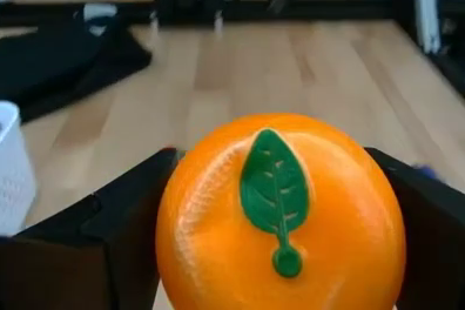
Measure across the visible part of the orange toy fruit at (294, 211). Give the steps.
Real size ≈ 4.7 cm
Edges: (159, 211), (399, 211)
Apparent size = 399 - 159 = 240 px
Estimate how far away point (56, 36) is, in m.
0.550
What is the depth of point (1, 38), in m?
0.563
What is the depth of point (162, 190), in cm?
8.6
